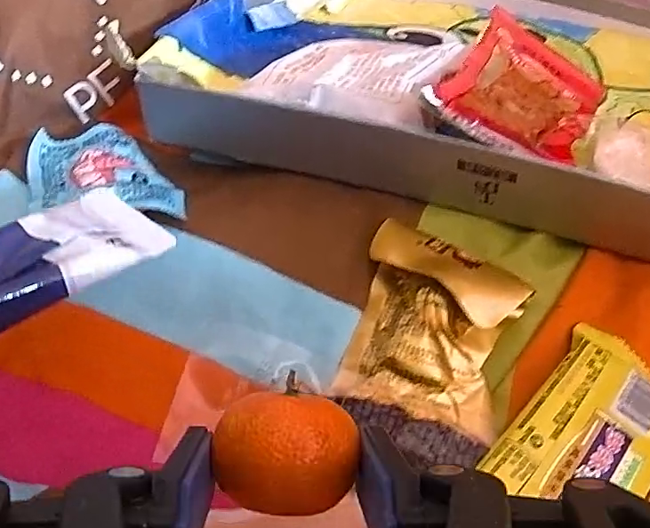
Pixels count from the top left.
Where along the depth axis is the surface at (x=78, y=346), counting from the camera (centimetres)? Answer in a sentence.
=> From where the picture was taken, the surface at (x=78, y=346) is about 22.6 centimetres away.
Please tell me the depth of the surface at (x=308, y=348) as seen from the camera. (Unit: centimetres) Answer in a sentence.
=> The range from the camera to the surface at (x=308, y=348) is 23.6 centimetres.
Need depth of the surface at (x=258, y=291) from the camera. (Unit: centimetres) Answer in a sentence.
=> Along the camera's viewing axis, the surface at (x=258, y=291) is 24.7 centimetres out.
